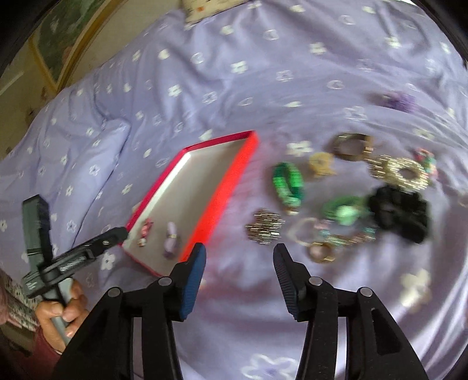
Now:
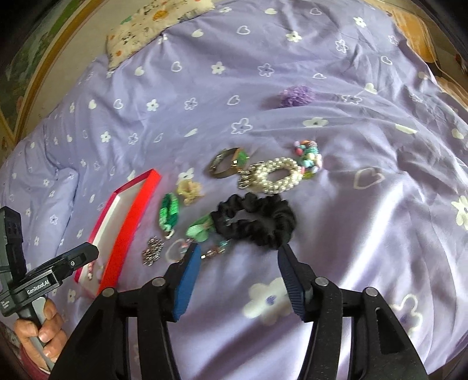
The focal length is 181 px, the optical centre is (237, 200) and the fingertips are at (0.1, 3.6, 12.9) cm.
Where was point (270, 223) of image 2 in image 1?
[413, 219]
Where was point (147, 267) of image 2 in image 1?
[260, 245]
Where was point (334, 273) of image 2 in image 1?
[453, 275]
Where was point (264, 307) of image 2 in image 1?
[415, 296]
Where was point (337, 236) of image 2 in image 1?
[455, 241]
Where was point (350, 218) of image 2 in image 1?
[463, 229]
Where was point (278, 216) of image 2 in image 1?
[421, 214]
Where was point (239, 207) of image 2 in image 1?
[389, 197]
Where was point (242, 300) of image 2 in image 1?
[396, 289]
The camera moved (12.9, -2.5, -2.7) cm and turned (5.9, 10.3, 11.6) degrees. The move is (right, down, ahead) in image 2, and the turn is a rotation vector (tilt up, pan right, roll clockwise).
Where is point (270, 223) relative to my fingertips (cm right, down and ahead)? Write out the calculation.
In image 1: (413, 219)
Lens distortion: too large to triangulate
Depth ≈ 17.1 cm
Right of the camera = (x − centre x) × depth ÷ focal length = (270 − 237) × 17.1 ÷ 181 = 3.1 cm
Down from the camera = (y − centre y) × depth ÷ focal length = (223 − 200) × 17.1 ÷ 181 = 2.2 cm
Offset = (right, down, depth) − fingertips = (3.1, 2.2, 17.1) − (0.1, 3.6, 12.9) = (3.0, -1.4, 4.2) cm
Between the fingers? no
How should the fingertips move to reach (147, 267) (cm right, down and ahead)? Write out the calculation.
In image 1: (260, 245)
Lens distortion: too large to triangulate
Depth ≈ 21.8 cm
Right of the camera ≈ -12.6 cm
Down from the camera ≈ 9.4 cm
Offset = (right, down, depth) − fingertips = (-12.6, 9.4, 21.8) − (0.1, 3.6, 12.9) = (-12.7, 5.8, 8.9) cm
Between the fingers? no
